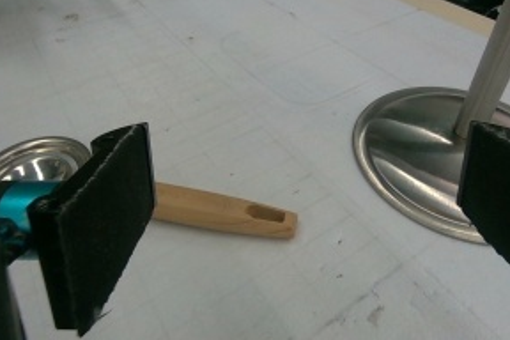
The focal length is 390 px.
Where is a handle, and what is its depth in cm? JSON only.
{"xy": [193, 208], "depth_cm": 21.5}
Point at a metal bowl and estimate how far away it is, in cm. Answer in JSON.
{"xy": [43, 158], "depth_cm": 25.9}
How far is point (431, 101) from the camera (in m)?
0.302
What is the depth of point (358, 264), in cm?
20.5
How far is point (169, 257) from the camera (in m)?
0.210
